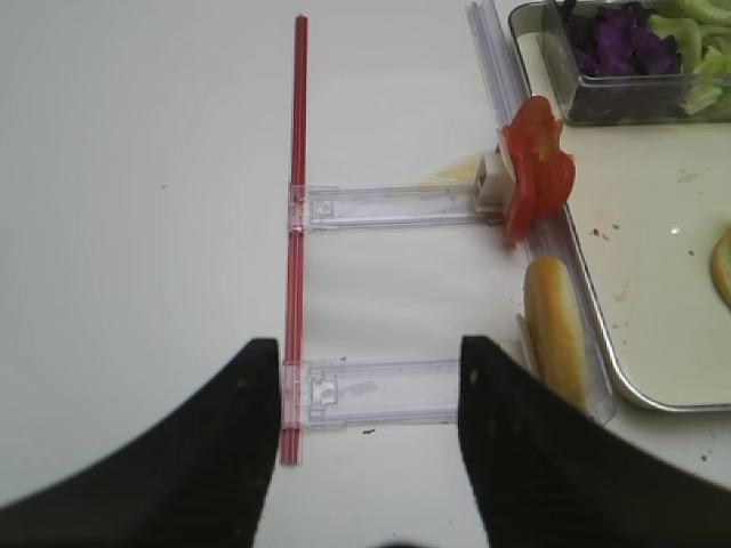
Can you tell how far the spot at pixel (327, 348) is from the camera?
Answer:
348 millimetres.
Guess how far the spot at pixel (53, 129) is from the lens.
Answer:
452 millimetres.
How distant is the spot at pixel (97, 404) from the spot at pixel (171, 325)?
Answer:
60 millimetres.
